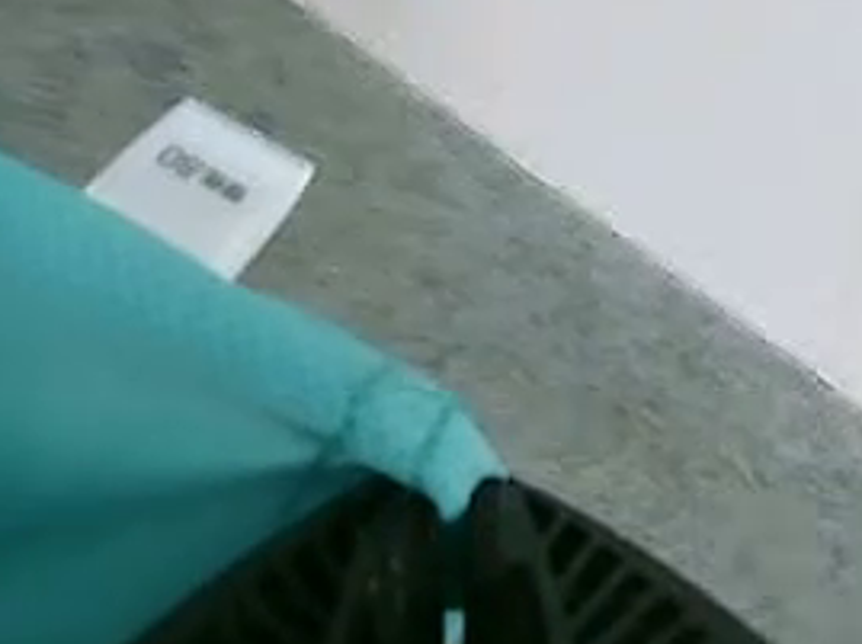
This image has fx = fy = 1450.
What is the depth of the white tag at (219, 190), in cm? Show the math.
Real size ~ 5.0 cm
Edge pixels: (135, 138), (279, 227)
Size in the image = sqrt((279 - 135)**2 + (227 - 138)**2) = 169 px
Depth = focal length * real size / size in the image = 1450 * 5.0 / 169 = 42.9 cm
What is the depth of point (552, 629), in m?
0.106
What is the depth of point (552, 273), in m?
0.477
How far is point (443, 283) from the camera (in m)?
0.453
